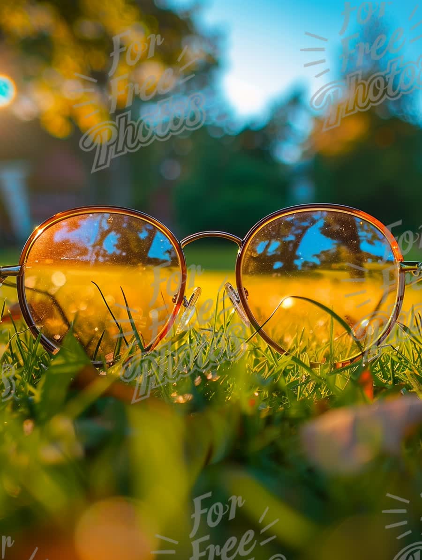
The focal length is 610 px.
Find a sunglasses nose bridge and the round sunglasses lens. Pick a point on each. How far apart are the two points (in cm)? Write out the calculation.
Sunglasses nose bridge: at (211, 235), depth ≈ 20.2 cm
Round sunglasses lens: at (102, 281), depth ≈ 19.4 cm
Difference in the image plane ≈ 3.8 cm
Depth difference = 20.2 - 19.4 = 0.8 cm
Distance = sqrt(difference in the image plane^2 + depth difference^2) = sqrt(3.8^2 + 0.8^2) = 3.9 cm
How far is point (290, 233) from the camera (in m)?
0.208
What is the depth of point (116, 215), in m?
0.202
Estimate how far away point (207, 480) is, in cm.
11.4
